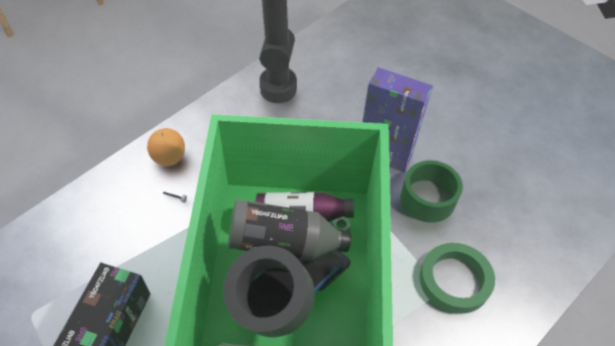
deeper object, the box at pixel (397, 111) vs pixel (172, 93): pixel (172, 93)
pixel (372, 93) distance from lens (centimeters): 88.5
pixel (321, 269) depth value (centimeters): 80.8
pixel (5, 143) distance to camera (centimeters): 189.5
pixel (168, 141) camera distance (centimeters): 94.9
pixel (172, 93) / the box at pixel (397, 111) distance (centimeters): 133.0
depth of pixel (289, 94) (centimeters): 107.1
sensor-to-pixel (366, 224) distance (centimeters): 92.9
